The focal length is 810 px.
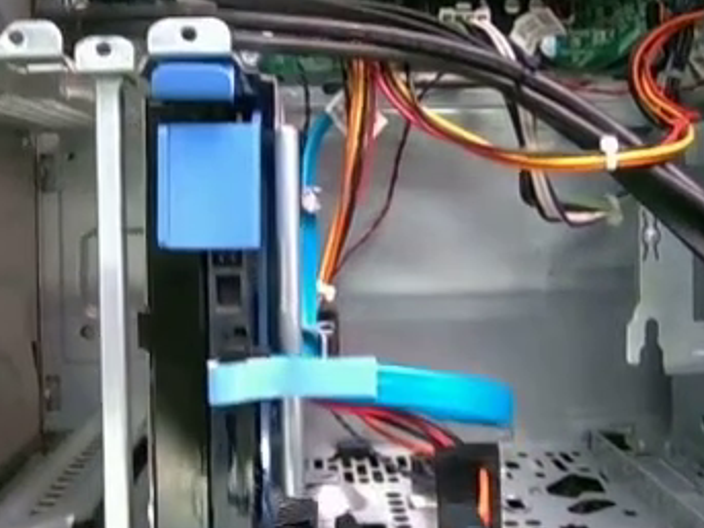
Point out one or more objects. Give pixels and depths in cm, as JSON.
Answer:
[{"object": "metal drive cage", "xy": [5, 81], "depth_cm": 18.4}]

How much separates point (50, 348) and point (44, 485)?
91 mm

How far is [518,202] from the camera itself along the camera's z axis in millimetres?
332

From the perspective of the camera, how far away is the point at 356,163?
255 mm

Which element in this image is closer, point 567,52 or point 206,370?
point 206,370

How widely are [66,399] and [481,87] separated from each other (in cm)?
20.8

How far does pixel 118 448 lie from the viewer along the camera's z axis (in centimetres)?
17.7

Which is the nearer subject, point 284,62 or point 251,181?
point 251,181

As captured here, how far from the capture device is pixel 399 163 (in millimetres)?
328

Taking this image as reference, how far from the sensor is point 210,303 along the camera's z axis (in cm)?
17.6

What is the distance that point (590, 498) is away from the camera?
281 millimetres

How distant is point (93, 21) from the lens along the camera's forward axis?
24.7cm

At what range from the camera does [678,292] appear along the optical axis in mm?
278

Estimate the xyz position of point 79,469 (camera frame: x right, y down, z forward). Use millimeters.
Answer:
(-85, 64, 255)

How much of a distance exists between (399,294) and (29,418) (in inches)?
5.78

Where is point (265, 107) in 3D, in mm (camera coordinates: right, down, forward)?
(-20, -35, 182)

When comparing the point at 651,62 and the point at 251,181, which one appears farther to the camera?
the point at 651,62

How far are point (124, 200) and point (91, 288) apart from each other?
0.157m
